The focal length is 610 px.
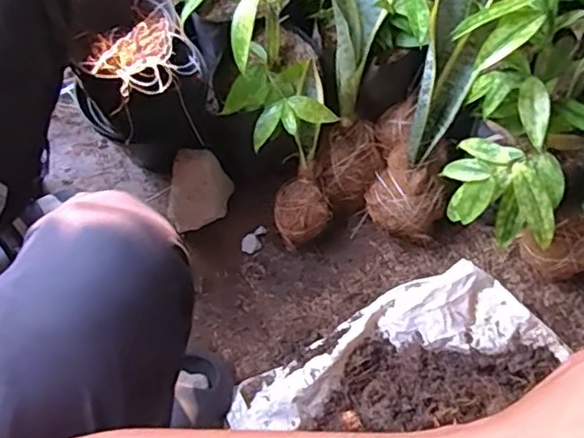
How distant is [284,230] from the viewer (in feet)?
2.716

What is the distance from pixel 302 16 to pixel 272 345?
0.455 meters

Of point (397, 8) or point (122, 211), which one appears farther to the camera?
point (397, 8)

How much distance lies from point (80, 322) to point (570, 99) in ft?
2.014

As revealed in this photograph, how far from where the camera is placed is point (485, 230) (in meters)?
0.847

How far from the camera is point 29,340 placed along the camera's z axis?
375mm

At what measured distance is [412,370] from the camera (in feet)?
2.467

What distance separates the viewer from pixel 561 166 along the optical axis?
0.755m

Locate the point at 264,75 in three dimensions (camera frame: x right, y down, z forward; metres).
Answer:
(-0.035, -0.183, 0.778)

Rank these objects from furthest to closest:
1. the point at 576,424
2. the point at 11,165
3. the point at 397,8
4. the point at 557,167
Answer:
the point at 397,8 > the point at 557,167 > the point at 11,165 > the point at 576,424

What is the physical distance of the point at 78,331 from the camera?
0.377m

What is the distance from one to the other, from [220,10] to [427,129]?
342 millimetres

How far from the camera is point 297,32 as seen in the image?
84.7cm

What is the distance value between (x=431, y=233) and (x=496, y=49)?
11.11 inches

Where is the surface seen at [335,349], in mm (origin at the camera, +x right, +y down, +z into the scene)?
(54, 160, 755)

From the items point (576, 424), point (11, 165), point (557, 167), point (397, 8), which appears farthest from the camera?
point (397, 8)

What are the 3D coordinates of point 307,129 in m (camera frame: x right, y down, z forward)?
(0.020, -0.117, 0.806)

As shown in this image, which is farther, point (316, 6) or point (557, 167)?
point (316, 6)

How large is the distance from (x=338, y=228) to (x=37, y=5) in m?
0.468

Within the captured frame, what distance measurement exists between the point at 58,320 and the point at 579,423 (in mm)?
298

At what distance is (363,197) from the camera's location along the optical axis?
0.840 metres

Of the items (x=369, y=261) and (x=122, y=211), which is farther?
(x=369, y=261)

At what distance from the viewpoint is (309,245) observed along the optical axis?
2.834ft
